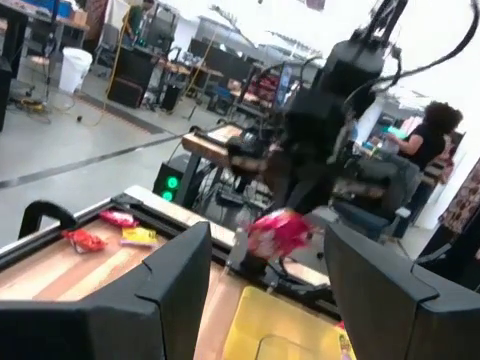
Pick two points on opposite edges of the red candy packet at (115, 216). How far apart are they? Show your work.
Physical size ≈ 8.6 cm
Edges: (101, 212), (137, 224)
Apparent size = √((137 − 101)² + (224 − 212)²) = 38 px
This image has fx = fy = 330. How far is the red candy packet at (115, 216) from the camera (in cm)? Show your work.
Distance from the camera = focal length × physical size ÷ apparent size = 330 × 8.6 ÷ 38 = 74.7 cm
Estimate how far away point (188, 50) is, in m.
5.289
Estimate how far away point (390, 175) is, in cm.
33.7
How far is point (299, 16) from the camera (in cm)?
474.8
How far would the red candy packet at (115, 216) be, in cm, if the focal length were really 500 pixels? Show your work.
Distance from the camera = focal length × physical size ÷ apparent size = 500 × 8.6 ÷ 38 = 113.2 cm
